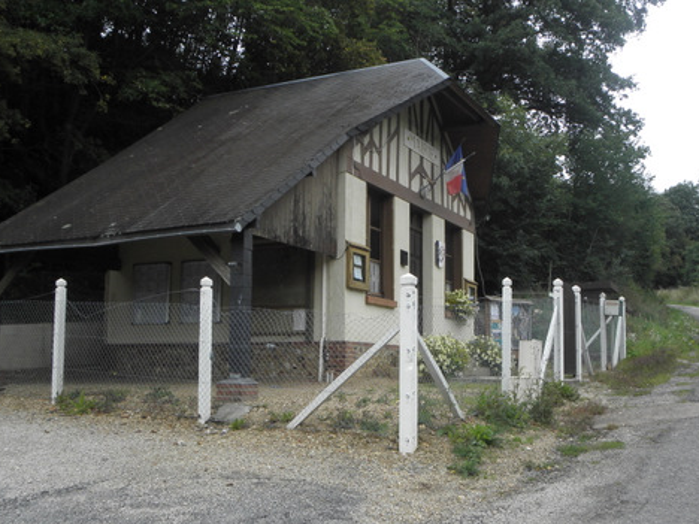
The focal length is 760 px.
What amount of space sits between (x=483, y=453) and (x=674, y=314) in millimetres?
23715

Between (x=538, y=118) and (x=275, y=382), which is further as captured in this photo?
(x=538, y=118)

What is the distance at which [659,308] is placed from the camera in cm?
2627

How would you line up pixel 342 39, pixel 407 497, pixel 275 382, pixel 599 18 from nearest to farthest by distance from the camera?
pixel 407 497 → pixel 275 382 → pixel 342 39 → pixel 599 18

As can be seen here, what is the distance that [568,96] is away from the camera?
2888 cm

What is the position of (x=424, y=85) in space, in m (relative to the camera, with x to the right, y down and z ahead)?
(1.43, -3.31, 14.33)

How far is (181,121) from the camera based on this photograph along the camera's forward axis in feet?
55.9

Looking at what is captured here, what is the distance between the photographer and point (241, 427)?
7.79 metres

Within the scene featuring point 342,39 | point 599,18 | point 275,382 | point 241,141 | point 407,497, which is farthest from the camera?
point 599,18

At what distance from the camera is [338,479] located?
5787mm

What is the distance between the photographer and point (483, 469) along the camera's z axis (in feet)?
20.3

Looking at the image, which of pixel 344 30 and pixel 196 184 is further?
pixel 344 30

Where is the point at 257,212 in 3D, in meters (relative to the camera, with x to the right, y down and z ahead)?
(-1.20, -0.64, 10.04)

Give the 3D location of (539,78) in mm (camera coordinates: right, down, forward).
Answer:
(7074, -6805, 27994)

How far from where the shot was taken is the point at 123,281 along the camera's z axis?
14.9m

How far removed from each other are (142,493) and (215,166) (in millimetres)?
8015

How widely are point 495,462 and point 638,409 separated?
11.7 ft

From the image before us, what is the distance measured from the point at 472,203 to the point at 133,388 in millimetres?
10822

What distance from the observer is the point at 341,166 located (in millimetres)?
13079

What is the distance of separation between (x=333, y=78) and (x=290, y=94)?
1.12 metres

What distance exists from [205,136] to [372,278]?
4313 millimetres

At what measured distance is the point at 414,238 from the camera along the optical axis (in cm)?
1587

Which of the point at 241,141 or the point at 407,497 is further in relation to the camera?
the point at 241,141
